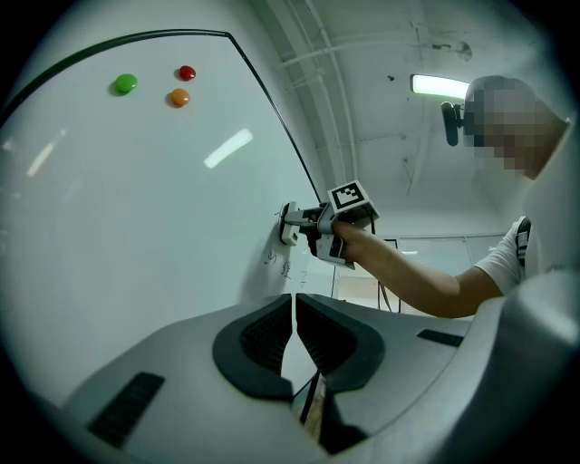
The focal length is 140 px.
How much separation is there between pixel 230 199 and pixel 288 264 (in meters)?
0.23

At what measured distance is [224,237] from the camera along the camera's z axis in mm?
200

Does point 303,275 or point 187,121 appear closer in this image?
point 187,121

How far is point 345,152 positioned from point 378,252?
2285 mm

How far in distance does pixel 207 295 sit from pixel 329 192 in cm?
27.5

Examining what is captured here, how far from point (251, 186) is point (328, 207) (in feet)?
0.51

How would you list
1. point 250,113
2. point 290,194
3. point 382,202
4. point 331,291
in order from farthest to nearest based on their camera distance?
point 382,202, point 331,291, point 290,194, point 250,113

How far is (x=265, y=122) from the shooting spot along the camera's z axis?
0.29 meters

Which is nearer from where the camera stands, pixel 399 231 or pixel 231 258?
pixel 231 258

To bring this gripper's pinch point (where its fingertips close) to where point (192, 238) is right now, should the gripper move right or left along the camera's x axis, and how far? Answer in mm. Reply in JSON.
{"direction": "left", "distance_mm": 136}

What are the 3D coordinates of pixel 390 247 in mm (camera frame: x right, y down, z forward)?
(172, 34, 208)

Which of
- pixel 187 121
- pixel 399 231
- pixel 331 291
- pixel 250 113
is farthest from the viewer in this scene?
pixel 399 231

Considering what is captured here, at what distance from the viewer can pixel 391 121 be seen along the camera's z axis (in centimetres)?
139.0

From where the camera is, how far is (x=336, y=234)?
245 millimetres

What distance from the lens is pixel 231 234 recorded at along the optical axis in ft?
0.69

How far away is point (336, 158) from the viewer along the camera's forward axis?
73.40 inches

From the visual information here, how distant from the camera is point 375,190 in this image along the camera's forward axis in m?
2.34

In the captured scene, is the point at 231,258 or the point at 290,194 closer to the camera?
the point at 231,258

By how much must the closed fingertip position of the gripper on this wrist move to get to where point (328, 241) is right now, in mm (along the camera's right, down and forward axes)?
(59, -30, 134)

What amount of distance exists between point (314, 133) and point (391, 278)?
225.1cm

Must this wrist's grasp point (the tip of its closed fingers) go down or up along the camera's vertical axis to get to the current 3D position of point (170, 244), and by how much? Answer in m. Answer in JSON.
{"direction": "up", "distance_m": 0.035}

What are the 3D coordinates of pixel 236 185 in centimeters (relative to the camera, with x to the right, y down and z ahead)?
(-9.6, -7.6, 22.5)

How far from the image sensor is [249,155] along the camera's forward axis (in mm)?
250

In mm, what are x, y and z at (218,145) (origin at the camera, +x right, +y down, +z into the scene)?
(-118, -136, 187)

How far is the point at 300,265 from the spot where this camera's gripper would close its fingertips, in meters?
0.33

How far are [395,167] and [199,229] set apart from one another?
2.86 m

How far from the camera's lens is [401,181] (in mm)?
2123
